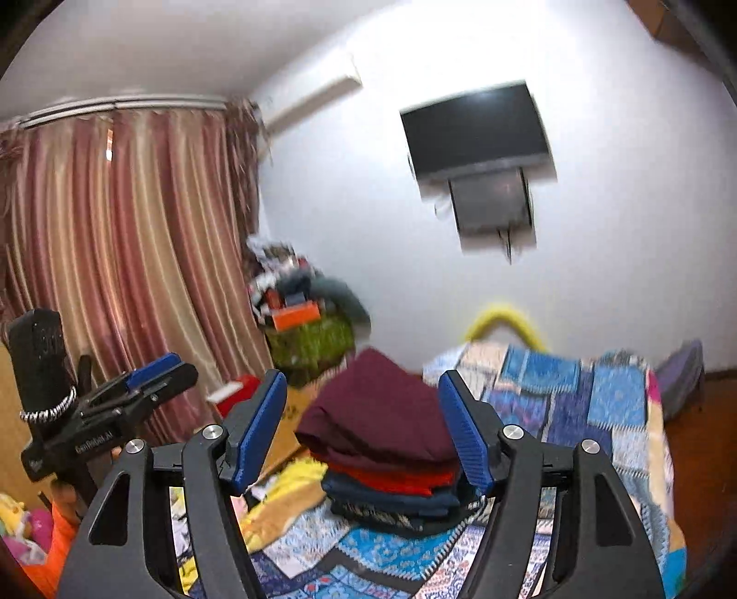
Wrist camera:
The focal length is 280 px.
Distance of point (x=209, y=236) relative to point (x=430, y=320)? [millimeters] 1542 millimeters
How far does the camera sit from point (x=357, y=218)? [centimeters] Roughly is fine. 174 centimeters
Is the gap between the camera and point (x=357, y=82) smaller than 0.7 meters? no
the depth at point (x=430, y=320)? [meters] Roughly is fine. 1.67 meters
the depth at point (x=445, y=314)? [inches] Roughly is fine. 63 inches
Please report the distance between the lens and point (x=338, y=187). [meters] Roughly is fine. 1.75 meters
